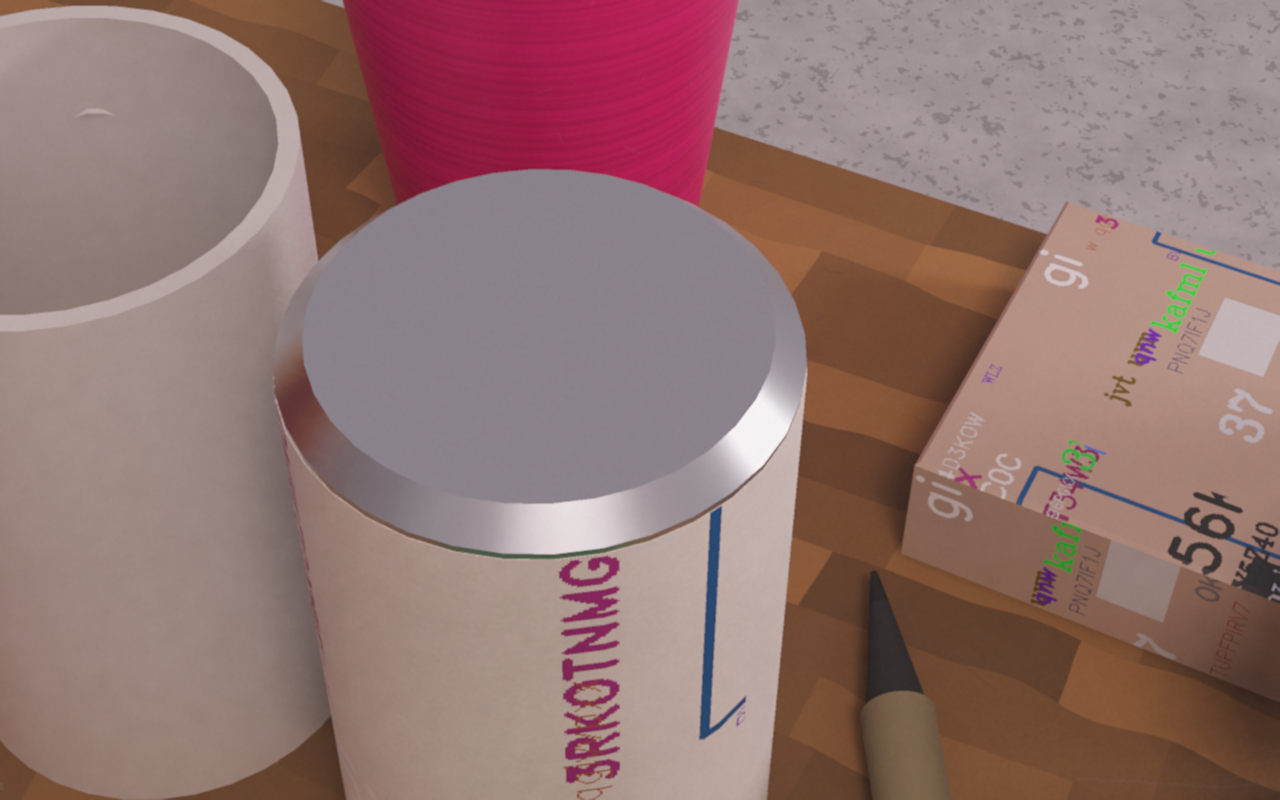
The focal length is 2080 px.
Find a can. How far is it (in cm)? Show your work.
Pixel: (545, 492)
Edge pixels: (290, 484), (796, 484)
Apparent span = 796 − 290 = 506 px
Real span ≈ 6.2 cm
Depth = focal length × real span / apparent span = 2080 × 6.2 / 506 = 25.5 cm
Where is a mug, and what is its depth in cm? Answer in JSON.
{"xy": [148, 406], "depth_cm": 28.4}
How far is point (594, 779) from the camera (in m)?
0.270
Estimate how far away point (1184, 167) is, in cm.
165.3
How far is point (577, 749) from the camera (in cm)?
26.4
